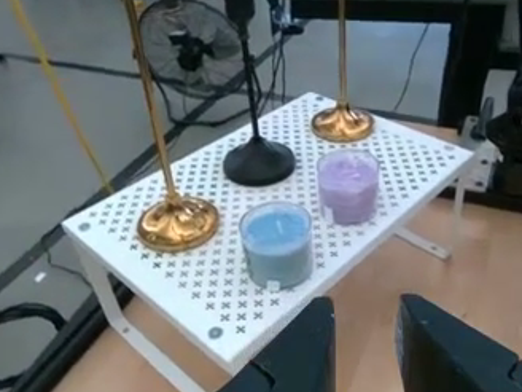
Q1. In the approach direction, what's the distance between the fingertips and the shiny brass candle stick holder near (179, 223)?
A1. Estimated 29.2 centimetres.

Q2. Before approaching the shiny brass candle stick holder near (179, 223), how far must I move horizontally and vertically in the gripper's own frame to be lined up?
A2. The gripper should go 11.9 centimetres left and 8.6 centimetres down.

